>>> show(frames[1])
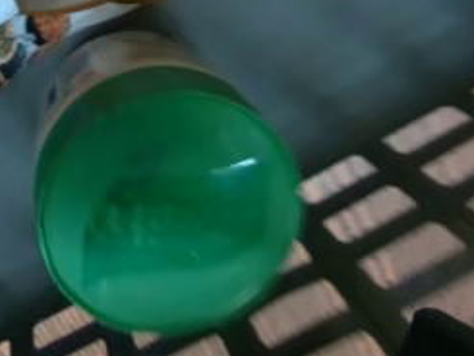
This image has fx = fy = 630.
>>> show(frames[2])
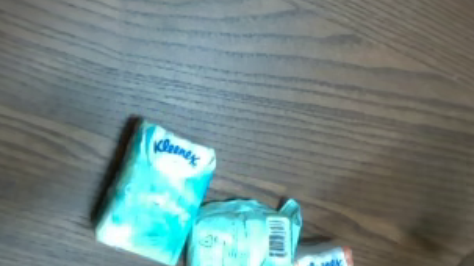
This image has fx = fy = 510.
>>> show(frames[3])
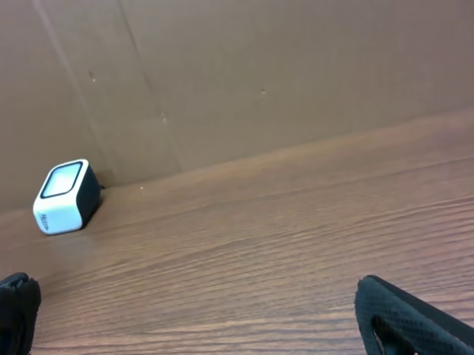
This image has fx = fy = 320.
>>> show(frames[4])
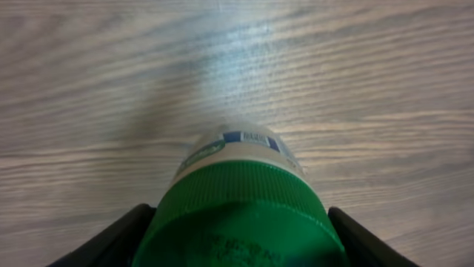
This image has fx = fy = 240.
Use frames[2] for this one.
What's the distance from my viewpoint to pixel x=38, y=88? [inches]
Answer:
11.5
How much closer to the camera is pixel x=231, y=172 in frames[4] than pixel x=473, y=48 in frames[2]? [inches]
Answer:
12.9
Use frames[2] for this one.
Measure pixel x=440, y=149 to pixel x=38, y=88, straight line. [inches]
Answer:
11.8
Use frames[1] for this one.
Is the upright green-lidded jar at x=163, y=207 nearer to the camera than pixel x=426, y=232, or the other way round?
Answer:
upright green-lidded jar at x=163, y=207
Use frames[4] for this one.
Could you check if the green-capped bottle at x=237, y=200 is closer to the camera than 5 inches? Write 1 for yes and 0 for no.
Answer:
1
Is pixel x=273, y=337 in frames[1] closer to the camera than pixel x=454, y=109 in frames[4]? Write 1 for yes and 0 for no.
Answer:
1
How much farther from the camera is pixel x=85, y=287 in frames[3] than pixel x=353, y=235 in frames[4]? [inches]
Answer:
12.9
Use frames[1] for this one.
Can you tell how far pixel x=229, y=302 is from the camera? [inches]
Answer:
6.5
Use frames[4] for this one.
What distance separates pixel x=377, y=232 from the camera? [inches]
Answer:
12.4
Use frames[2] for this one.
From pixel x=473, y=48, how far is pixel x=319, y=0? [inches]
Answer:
5.6
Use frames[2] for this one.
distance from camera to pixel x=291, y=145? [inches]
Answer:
14.0
